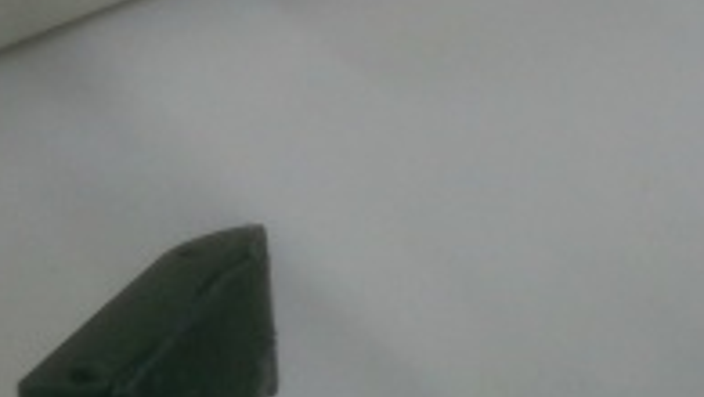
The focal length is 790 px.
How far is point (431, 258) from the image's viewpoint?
25.7 cm

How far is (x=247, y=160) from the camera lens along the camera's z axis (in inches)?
11.87

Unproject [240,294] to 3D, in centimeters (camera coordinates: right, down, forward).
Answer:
(-1.2, 1.1, 9.0)

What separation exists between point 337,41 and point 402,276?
5.21 inches

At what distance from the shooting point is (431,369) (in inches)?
8.99

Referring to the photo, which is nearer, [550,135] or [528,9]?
[550,135]

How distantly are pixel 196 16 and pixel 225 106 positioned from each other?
0.067 m

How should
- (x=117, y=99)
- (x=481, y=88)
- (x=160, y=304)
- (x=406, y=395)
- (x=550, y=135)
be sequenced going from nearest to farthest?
(x=160, y=304)
(x=406, y=395)
(x=550, y=135)
(x=481, y=88)
(x=117, y=99)

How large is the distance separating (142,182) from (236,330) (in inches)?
8.75

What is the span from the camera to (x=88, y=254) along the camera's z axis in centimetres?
28.1

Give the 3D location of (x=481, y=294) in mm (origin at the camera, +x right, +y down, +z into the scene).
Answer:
(41, 30, 244)

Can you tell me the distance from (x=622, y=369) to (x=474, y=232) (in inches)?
2.71

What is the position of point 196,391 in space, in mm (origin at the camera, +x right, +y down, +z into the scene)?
(-15, 19, 80)

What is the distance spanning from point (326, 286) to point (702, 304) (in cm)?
11.8

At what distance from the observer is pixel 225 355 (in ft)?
0.284

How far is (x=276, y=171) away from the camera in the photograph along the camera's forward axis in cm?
29.5

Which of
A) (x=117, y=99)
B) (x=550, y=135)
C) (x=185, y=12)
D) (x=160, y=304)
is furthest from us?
(x=185, y=12)

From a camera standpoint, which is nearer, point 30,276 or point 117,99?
point 30,276

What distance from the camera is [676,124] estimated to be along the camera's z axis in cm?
28.3

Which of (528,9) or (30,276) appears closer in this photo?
(30,276)

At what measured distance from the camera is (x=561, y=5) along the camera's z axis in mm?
345

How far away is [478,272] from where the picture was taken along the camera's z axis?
250 millimetres

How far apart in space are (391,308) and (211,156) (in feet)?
0.330
